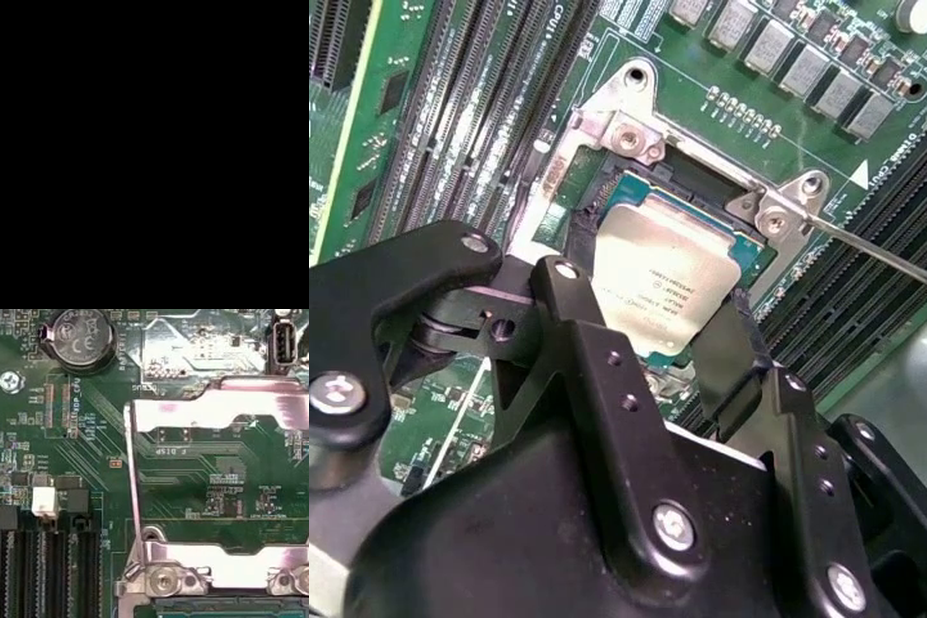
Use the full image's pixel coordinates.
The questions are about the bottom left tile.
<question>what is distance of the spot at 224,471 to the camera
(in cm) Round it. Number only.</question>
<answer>16</answer>
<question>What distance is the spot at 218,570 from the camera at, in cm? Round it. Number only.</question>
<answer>15</answer>
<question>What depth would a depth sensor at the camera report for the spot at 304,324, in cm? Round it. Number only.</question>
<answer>17</answer>
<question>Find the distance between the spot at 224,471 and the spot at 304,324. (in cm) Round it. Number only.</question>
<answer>6</answer>
